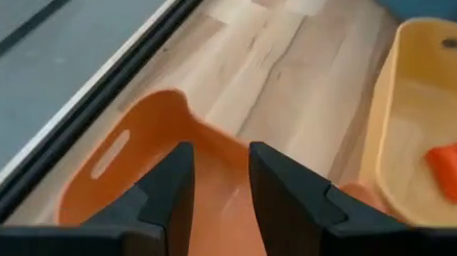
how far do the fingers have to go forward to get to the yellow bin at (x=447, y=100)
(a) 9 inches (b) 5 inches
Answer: a
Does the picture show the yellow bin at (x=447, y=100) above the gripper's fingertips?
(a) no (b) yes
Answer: b
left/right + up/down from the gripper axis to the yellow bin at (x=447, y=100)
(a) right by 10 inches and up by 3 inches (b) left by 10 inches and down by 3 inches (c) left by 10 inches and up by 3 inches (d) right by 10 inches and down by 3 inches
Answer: d
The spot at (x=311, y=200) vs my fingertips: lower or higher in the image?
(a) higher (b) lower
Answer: b
